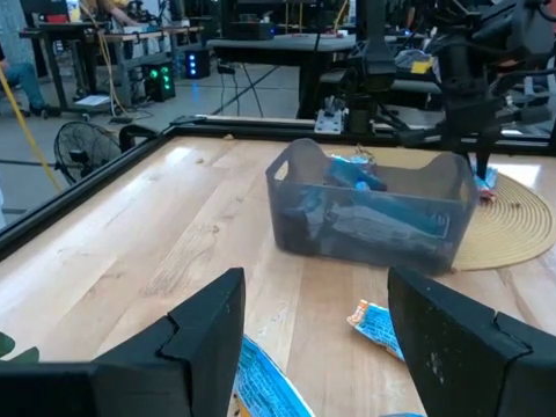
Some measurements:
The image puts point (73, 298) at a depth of 13.2 inches.
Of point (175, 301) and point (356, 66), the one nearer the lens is point (175, 301).
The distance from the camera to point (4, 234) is 15.5 inches.
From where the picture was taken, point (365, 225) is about 13.9 inches away.
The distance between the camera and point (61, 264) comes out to 15.0 inches.
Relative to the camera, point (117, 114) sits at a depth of 158.3 inches.
